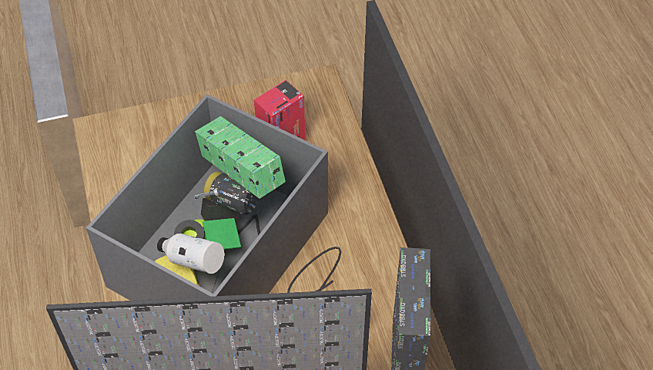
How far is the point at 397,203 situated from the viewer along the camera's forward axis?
2.523 meters

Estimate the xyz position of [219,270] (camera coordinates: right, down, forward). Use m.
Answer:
(-0.225, 0.180, 2.137)

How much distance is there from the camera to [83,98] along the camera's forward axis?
364.0 cm

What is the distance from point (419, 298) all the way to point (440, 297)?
0.549m

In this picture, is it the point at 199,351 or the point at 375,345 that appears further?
the point at 375,345

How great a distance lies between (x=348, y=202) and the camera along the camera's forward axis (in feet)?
7.365

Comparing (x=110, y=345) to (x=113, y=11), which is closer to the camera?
(x=110, y=345)

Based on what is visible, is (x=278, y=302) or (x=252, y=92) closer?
(x=278, y=302)

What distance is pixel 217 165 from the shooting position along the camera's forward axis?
6.881 feet

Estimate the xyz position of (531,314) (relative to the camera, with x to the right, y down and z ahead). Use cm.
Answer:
(63.1, 39.9, 311.2)

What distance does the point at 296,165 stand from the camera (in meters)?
2.139

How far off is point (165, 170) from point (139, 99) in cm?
158.1

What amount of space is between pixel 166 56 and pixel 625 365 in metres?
1.947

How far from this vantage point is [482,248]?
1.962 metres

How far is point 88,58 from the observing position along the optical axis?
12.319 ft

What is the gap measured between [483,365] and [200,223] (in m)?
0.657

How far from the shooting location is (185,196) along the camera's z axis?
2251 mm
